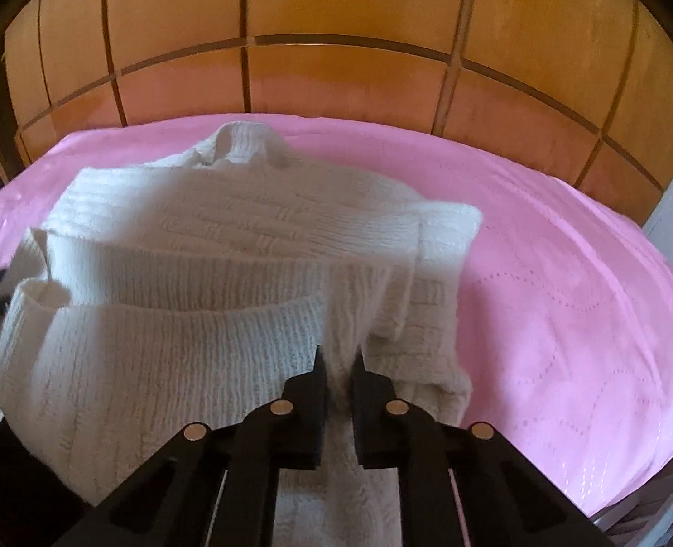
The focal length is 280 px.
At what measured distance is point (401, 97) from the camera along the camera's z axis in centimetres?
46.1

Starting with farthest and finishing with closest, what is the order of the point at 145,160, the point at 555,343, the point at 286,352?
the point at 145,160
the point at 555,343
the point at 286,352

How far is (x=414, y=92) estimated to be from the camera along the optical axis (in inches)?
17.62

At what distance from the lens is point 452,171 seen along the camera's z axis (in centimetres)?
37.9

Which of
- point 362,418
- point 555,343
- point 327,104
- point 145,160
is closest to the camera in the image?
point 362,418

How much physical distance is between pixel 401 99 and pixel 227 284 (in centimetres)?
50.5

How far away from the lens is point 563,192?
425mm

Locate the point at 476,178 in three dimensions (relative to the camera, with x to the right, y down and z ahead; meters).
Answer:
(0.215, -0.148, 0.376)

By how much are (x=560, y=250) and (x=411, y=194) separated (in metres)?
0.229

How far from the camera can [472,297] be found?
0.713 ft

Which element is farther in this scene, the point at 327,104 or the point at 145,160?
the point at 327,104

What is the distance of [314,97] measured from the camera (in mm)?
484

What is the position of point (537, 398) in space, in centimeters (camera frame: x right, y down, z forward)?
(15.5, 9.4, 15.8)

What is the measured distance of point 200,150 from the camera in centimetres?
27.5

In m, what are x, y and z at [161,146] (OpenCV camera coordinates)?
(-0.322, -0.239, 0.404)

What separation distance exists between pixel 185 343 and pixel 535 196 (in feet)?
1.705

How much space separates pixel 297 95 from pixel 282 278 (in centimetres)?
49.2

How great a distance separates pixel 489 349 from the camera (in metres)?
0.185

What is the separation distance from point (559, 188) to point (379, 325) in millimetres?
581

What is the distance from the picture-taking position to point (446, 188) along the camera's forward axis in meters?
0.341

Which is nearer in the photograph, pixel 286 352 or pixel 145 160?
pixel 286 352

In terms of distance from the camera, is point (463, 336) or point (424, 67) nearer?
point (463, 336)

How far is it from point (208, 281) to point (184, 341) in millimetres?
39
